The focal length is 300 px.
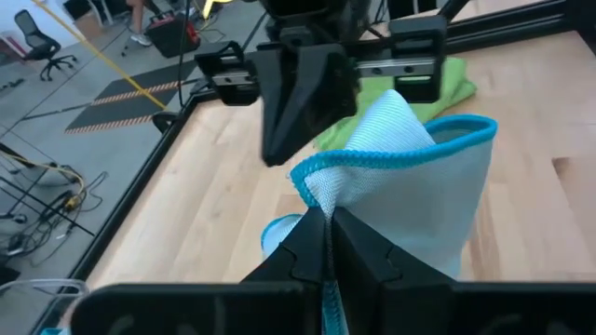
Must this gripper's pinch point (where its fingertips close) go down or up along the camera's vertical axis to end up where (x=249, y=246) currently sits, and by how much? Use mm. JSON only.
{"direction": "down", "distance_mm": 82}

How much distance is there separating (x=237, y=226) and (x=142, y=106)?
3082mm

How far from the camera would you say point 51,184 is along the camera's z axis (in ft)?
8.489

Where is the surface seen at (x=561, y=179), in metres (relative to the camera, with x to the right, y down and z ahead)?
(0.278, 0.010, 0.318)

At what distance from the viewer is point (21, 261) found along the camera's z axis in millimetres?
2048

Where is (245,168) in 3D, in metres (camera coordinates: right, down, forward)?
(-0.093, -0.002, 0.510)

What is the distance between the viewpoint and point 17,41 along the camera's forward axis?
4.446 metres

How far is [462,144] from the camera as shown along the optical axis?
0.388 feet

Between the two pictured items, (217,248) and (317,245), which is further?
(217,248)

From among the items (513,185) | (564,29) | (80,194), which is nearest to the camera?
(513,185)

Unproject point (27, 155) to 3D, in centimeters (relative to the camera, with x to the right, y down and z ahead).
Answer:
(-272.9, -14.3, 297.8)

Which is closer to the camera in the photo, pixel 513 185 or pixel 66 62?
pixel 513 185

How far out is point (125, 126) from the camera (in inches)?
112.99

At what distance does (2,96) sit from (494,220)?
21.218ft

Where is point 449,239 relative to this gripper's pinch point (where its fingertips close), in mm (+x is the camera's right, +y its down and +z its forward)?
(60, 14, 31)

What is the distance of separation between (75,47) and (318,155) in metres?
6.278

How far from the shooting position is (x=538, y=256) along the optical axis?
0.914 feet

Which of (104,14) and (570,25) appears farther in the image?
(104,14)

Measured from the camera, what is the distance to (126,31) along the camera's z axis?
458.0 centimetres

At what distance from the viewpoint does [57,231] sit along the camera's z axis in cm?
213.4

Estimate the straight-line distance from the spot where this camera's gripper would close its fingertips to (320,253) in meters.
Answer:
0.039

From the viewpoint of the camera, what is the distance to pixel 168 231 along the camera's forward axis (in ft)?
1.562

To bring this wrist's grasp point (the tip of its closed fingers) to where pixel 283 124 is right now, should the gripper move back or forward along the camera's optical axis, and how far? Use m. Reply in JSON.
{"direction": "forward", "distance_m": 0.072}

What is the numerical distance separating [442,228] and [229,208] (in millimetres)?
370

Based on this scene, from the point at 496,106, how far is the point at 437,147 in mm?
376

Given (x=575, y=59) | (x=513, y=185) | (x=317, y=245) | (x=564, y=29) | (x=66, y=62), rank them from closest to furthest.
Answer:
(x=317, y=245) → (x=513, y=185) → (x=575, y=59) → (x=564, y=29) → (x=66, y=62)

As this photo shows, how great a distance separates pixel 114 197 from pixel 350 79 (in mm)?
2413
